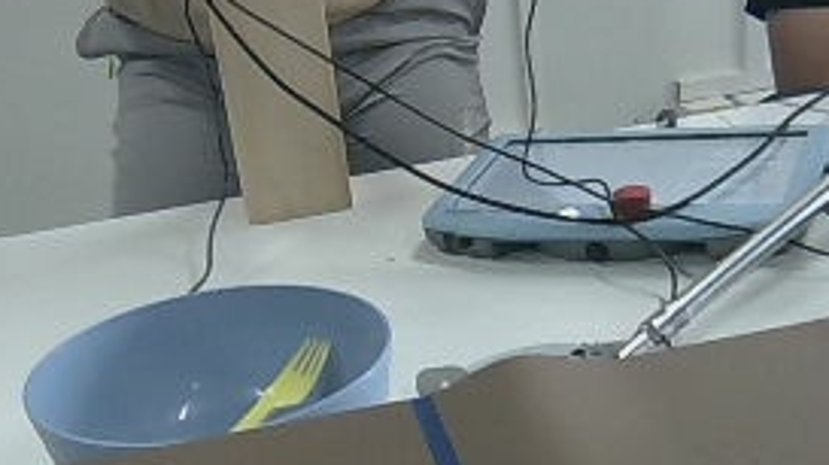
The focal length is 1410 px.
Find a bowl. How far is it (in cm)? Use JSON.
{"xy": [165, 372], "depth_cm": 81.4}
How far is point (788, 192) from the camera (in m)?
1.03
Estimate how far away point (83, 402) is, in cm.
77.7
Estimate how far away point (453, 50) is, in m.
1.51
